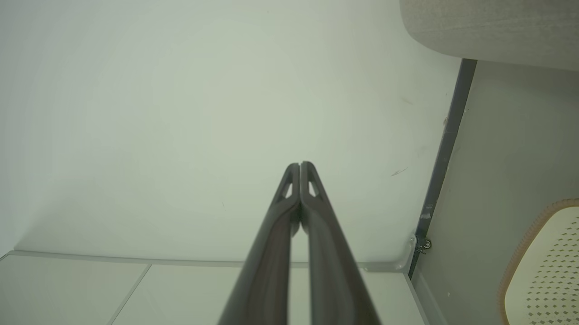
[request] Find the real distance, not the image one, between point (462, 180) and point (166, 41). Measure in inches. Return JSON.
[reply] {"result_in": 41.5}
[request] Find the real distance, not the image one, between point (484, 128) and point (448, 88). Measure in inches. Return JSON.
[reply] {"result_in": 6.5}
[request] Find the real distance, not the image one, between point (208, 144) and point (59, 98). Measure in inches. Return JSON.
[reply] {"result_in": 21.0}
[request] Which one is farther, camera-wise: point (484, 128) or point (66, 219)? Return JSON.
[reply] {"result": "point (66, 219)"}
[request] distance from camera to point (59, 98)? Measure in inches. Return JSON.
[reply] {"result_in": 29.6}
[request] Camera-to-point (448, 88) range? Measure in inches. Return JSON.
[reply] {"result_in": 27.8}
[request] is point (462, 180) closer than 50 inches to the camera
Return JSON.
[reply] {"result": true}
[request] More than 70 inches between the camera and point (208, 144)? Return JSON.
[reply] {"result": false}
